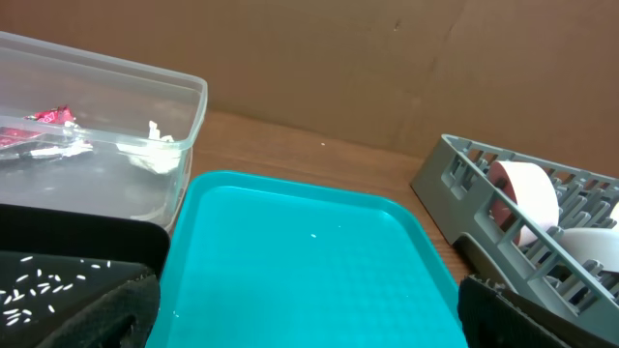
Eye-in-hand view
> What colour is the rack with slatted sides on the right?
The rack is grey.
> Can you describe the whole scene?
A teal tray sits on a brown wooden surface, with a clear plastic container holding some wrapped items to its left. On the right is a grey slatted rack or basket with pale, rounded items in it, and at the lower left is a black container with small white grain-like pieces. Dark gripper parts show at the bottom corners.
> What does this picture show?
It shows several containers, including a clear bin, a teal tray and a slatted rack, on a brown surface in front of a brown background.
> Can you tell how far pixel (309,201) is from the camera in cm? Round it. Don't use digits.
Forty-two centimetres
